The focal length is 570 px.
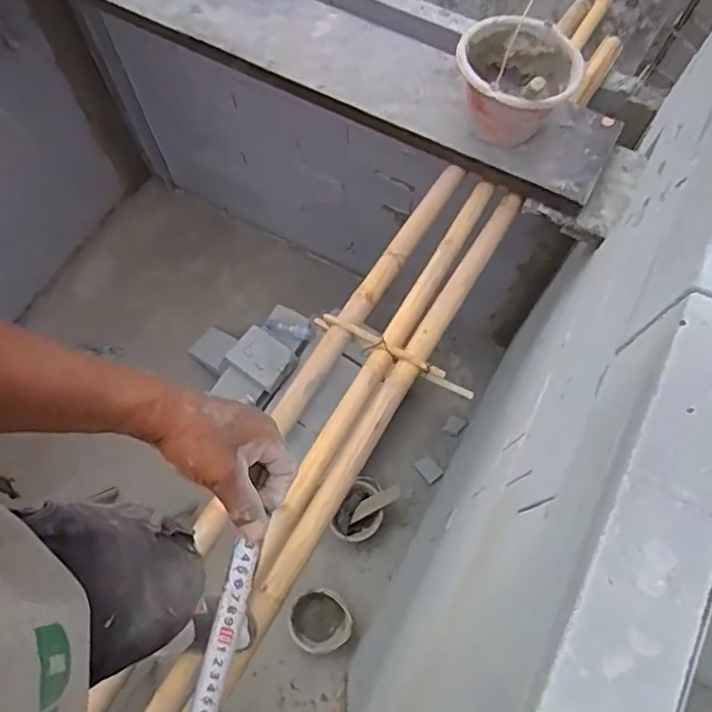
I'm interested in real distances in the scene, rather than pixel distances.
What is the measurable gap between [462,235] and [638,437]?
3.619ft

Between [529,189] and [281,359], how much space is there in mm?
1455

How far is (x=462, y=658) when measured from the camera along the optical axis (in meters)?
0.777

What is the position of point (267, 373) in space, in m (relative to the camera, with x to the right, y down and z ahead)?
(-0.413, 0.083, 2.663)

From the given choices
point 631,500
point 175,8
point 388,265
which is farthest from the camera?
point 175,8

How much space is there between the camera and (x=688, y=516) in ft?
1.706

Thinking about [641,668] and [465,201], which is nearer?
[641,668]

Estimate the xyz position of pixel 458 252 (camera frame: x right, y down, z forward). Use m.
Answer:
(0.274, -0.276, 1.530)

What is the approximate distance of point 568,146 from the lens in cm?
153.8

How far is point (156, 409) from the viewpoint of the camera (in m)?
0.375

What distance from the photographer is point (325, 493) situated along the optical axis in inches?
49.42

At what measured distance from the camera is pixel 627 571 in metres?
0.502

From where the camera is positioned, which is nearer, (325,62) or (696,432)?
(696,432)

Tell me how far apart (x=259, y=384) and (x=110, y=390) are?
91.69 inches

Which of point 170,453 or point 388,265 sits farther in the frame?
point 388,265

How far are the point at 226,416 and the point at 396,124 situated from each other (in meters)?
1.374

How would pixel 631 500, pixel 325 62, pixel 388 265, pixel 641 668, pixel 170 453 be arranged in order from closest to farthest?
pixel 170 453 → pixel 641 668 → pixel 631 500 → pixel 388 265 → pixel 325 62

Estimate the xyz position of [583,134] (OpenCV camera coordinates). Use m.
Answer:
(0.622, -0.605, 1.566)

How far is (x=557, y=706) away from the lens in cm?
46.2

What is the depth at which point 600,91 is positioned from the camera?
180.4cm

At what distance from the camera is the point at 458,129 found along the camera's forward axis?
60.81 inches

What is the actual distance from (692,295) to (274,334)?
2.246 meters

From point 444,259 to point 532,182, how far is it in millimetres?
321
